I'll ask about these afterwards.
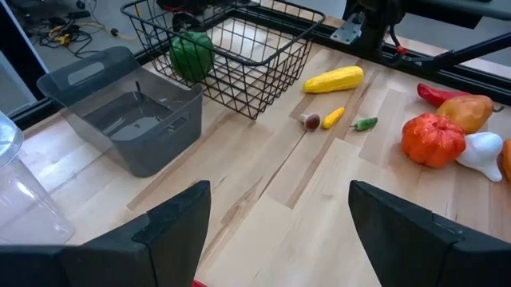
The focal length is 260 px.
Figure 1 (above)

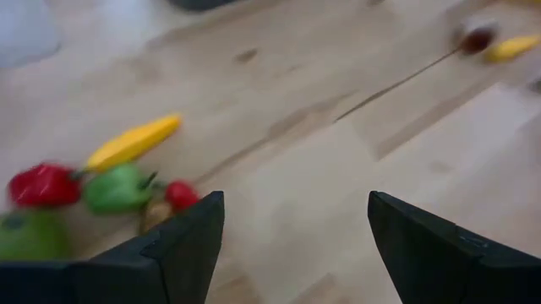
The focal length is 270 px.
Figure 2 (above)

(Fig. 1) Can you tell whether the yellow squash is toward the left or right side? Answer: right
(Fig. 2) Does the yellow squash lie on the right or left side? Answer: left
